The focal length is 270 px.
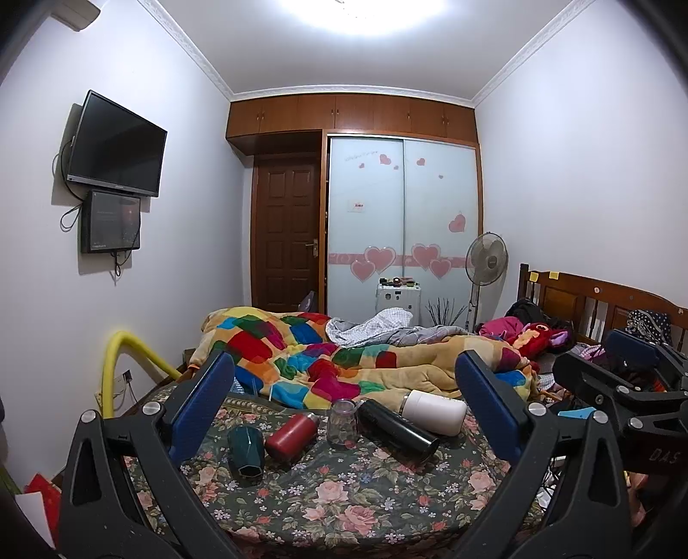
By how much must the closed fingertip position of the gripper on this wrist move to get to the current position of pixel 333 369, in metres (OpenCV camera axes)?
(-0.041, 0.291, 0.768)

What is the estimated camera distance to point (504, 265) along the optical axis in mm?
1863

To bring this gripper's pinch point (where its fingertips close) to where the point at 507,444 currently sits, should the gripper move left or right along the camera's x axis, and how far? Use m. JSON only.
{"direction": "right", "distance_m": 0.054}

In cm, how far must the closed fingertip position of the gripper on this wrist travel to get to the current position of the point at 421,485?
42.2

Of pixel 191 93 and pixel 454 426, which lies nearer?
pixel 454 426

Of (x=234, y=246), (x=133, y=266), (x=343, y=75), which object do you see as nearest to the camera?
(x=133, y=266)

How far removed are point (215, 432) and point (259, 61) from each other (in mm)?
2482

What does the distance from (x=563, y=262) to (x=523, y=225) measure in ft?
1.80

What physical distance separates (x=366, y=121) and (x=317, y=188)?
993mm

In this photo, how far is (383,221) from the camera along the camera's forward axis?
2360mm

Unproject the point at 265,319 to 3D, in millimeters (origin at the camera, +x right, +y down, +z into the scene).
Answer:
(-368, 196, 1182)

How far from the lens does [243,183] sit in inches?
113.14

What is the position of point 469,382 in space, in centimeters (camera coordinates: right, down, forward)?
(5.2, 4.4, 9.5)

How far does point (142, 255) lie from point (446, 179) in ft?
8.37

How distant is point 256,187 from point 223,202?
0.64 m

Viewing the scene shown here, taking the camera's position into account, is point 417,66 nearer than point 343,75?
Yes

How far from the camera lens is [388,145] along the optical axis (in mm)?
2262

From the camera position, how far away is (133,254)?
115.8cm

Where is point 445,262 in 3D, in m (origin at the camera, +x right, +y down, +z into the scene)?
(0.952, -0.139, 2.372)

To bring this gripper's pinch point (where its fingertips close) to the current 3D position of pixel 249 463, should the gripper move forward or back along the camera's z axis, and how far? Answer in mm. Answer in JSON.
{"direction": "forward", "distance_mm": 219}

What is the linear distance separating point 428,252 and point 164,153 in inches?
91.59

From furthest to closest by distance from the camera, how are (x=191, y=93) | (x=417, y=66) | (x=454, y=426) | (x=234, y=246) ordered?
(x=234, y=246) > (x=417, y=66) > (x=191, y=93) > (x=454, y=426)

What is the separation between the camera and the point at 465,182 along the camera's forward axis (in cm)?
227.8

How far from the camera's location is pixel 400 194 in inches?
91.34

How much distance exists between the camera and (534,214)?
1.47m

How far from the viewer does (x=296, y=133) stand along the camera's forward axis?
2.27m

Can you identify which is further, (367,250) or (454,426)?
(367,250)
